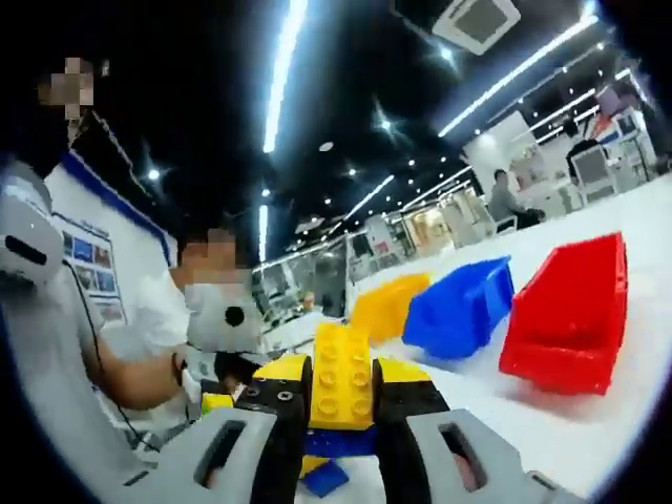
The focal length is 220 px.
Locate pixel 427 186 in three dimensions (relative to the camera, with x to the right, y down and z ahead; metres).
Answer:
(2.129, -1.647, 4.964)

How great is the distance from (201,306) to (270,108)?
89.99 inches

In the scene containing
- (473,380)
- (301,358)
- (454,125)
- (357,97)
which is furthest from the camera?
(454,125)

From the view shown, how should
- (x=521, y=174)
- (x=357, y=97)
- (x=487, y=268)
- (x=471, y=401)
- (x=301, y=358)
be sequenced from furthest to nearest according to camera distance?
(x=521, y=174)
(x=357, y=97)
(x=487, y=268)
(x=471, y=401)
(x=301, y=358)

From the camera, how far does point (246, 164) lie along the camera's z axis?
109.08 inches

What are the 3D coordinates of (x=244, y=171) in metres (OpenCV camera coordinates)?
(-1.430, -1.211, 2.897)

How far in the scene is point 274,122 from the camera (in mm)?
2034

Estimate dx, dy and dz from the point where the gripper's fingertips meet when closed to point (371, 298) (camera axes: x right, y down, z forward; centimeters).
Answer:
(5.6, 4.5, 35.4)

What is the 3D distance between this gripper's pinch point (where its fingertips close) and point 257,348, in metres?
0.153

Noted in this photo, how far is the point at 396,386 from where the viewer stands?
0.075 metres

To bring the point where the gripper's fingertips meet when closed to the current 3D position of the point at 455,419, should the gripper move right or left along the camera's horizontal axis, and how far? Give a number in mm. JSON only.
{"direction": "right", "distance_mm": 24}

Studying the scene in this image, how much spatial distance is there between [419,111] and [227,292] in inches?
143.13

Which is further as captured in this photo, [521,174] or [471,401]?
[521,174]

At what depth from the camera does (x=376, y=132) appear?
3.094 metres

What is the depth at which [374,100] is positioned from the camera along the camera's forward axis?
2.354 m

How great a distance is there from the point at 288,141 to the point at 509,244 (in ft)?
9.368

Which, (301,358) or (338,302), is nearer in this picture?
(301,358)

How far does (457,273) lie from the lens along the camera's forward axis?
0.349 metres

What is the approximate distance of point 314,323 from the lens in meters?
0.705

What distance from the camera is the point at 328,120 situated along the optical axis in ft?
8.304

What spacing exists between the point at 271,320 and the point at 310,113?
7.859 feet

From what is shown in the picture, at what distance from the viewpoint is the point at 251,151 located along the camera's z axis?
2566mm

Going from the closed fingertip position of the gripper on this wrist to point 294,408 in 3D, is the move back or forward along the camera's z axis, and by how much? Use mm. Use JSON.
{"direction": "back", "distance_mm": 64}

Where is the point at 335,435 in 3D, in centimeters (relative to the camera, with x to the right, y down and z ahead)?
(-0.3, 8.6, 7.9)

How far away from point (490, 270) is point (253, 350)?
35.6cm

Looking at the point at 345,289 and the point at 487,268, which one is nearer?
the point at 487,268

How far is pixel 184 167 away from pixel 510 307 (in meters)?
3.231
